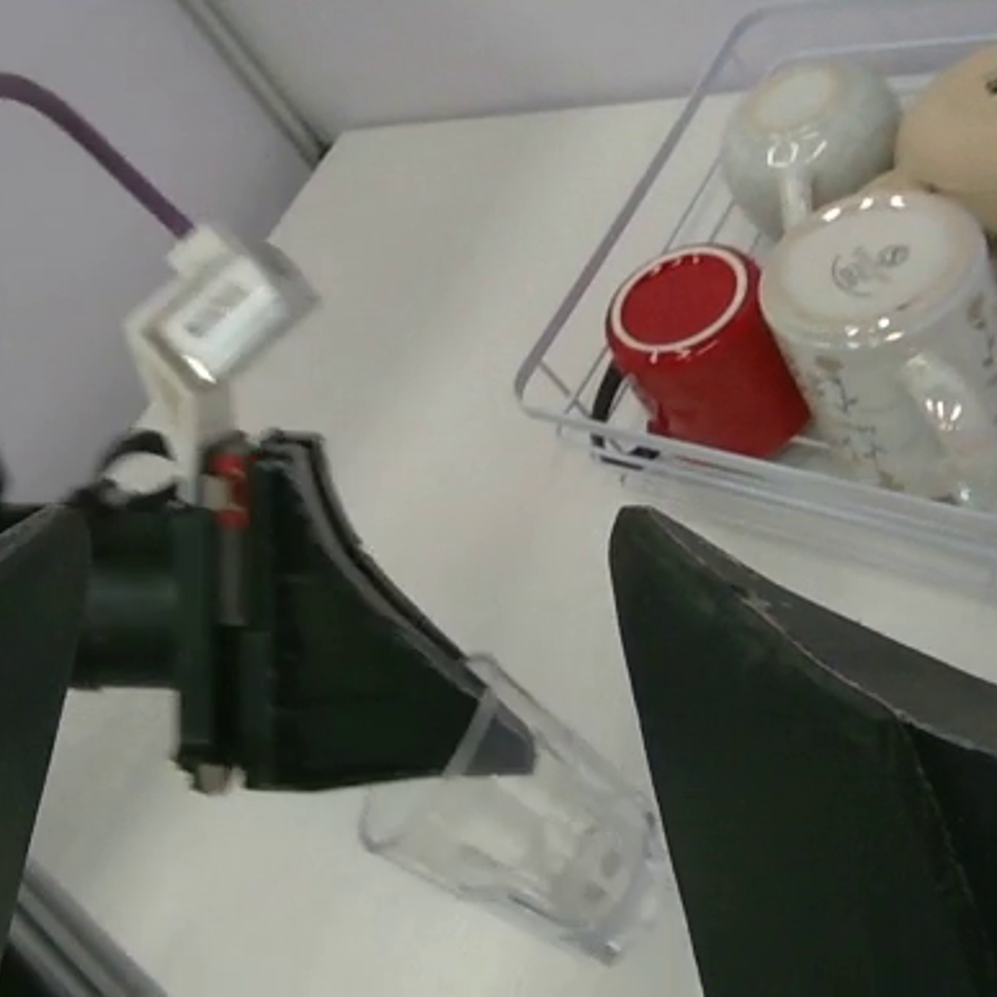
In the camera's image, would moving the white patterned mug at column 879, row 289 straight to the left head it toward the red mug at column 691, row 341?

Yes

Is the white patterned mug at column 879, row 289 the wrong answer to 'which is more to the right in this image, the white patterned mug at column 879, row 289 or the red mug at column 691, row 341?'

No

